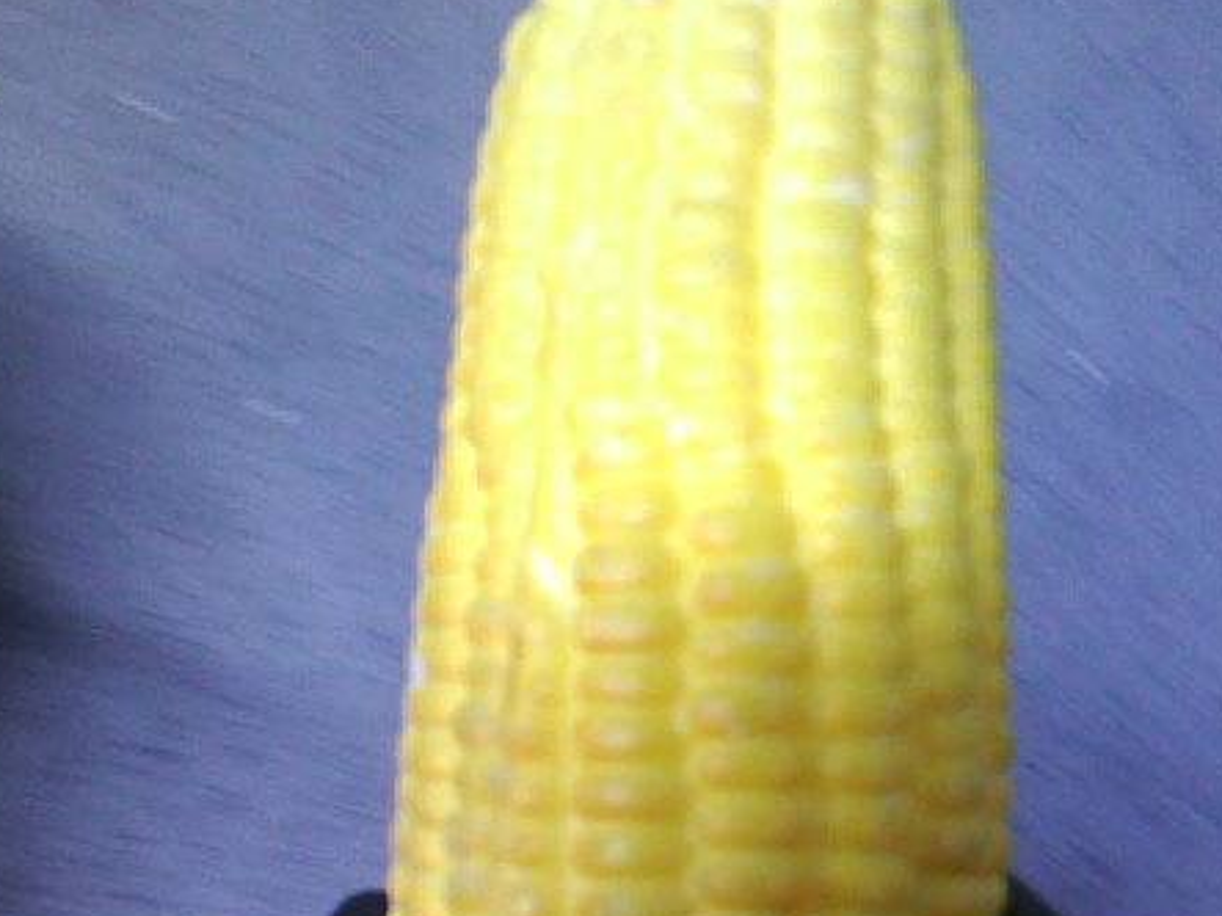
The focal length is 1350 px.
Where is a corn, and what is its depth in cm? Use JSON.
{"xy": [699, 878], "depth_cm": 7.9}
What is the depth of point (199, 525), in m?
0.330
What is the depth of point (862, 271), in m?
0.090
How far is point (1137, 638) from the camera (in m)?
0.325
